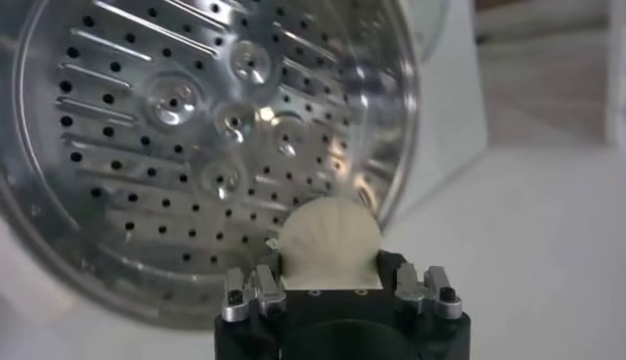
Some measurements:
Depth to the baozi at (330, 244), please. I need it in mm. roughly 227 mm
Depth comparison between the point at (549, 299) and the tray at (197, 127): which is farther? the point at (549, 299)
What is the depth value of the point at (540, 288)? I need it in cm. roughly 42.6 cm
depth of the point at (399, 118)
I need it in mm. roughly 301 mm
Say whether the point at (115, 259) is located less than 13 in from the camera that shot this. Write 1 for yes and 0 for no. 1
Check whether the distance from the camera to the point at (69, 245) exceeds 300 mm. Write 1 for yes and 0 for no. 0
